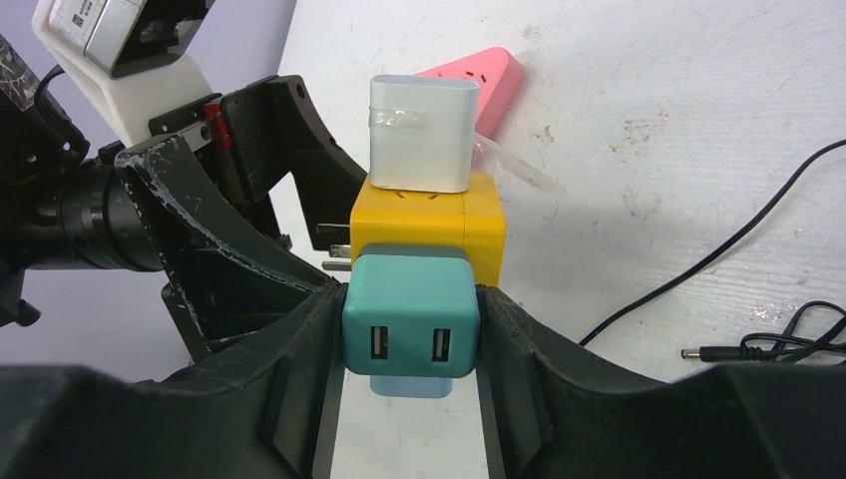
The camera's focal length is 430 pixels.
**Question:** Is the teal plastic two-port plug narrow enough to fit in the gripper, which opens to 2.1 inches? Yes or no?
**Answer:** Yes

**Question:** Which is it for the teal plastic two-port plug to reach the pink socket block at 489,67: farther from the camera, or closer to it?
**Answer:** Farther

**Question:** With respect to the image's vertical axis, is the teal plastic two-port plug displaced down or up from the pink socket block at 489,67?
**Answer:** Down

